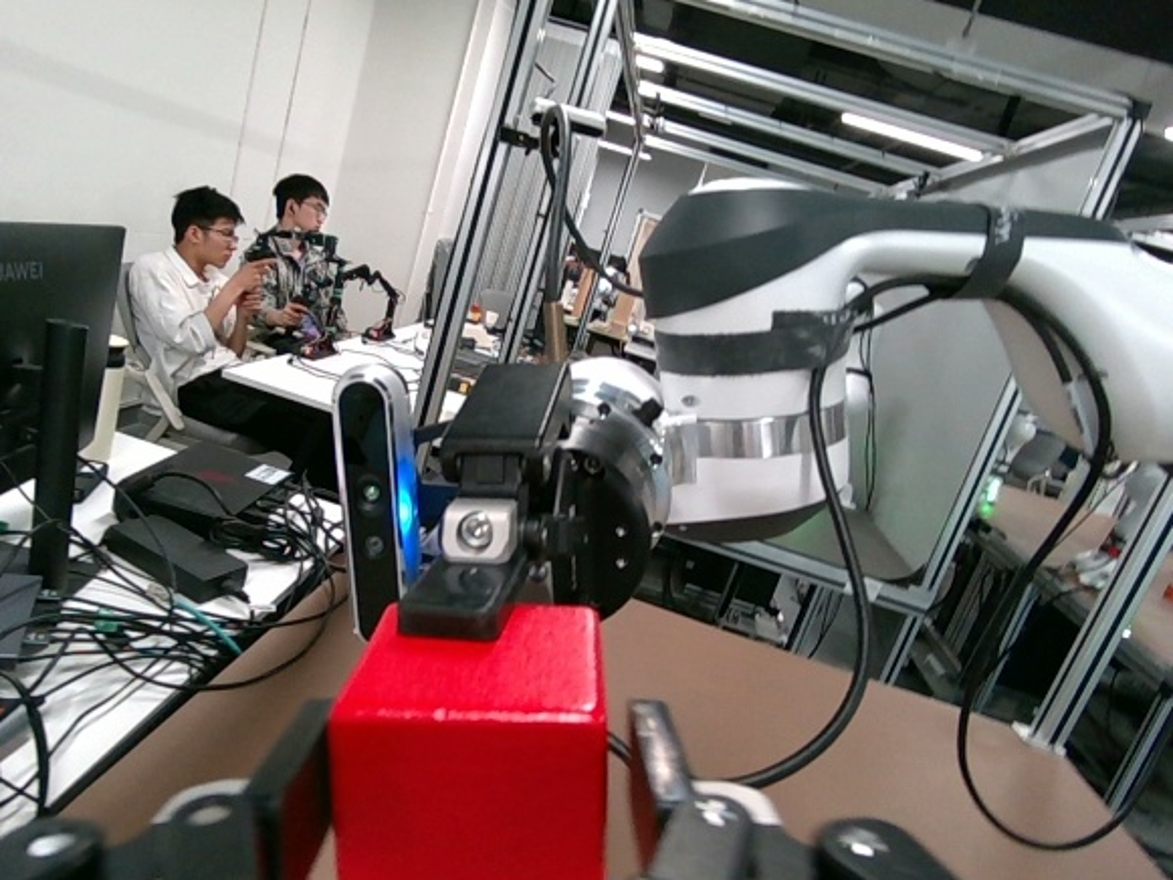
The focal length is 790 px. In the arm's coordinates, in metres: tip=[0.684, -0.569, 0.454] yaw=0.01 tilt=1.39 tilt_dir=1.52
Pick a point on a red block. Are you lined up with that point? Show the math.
Red block: at (467, 745)
Going straight down, the gripper lands at: (484, 736)
Gap right in the image ~ -0.006 m
Gap up in the image ~ -0.027 m
Image right, in the arm's axes = (cos(yaw), sin(yaw)) = (cos(0.01), sin(0.01)) = (1.000, 0.010)
Image up, in the arm's axes = (-sin(yaw), cos(yaw)) = (-0.010, 1.000)
Move = gap right * image right + gap up * image up = -0.006 * (1.000, 0.010) + (-0.027) * (-0.010, 1.000) = (-0.006, -0.027) m
Target = tip + move = (0.684, -0.569) + (-0.006, -0.027) = (0.678, -0.596) m
Distance to move = sqrt((-0.006)**2 + (-0.027)**2) = 0.028 m
Lined up (within 0.02 m)? 0.028 >= 0.02, so no
